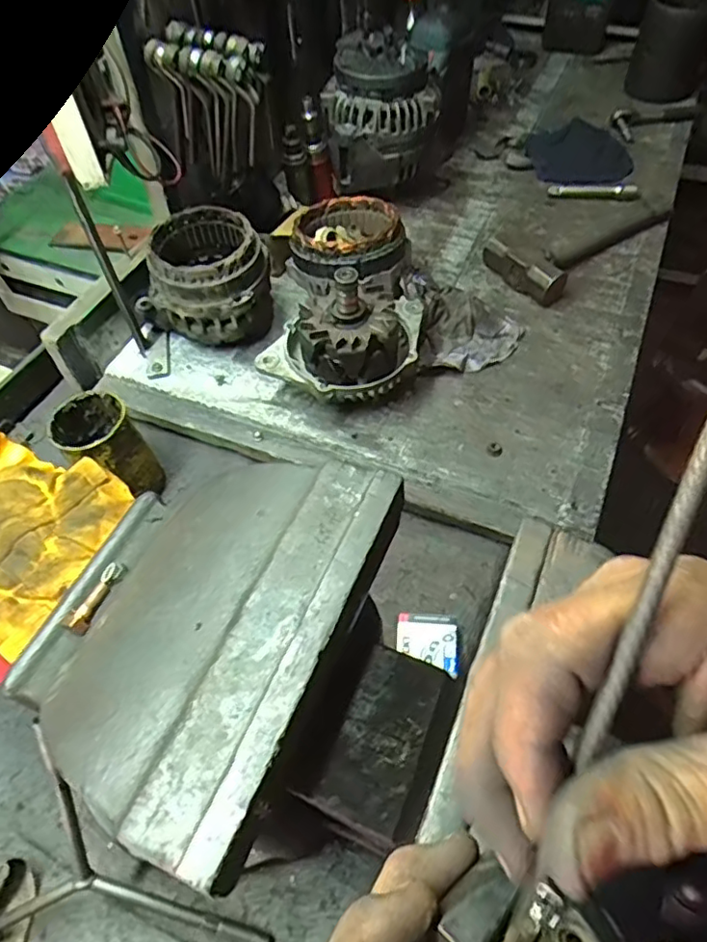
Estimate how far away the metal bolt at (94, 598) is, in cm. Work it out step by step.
Edges: (122, 564), (72, 633)
Physical size ≈ 5.3 cm
Apparent size = √((122 - 72)² + (633 - 564)²) = 85 px
Focal length ≈ 600 px
Depth = focal length × physical size / apparent size = 600 × 5.3 / 85 = 37.4 cm
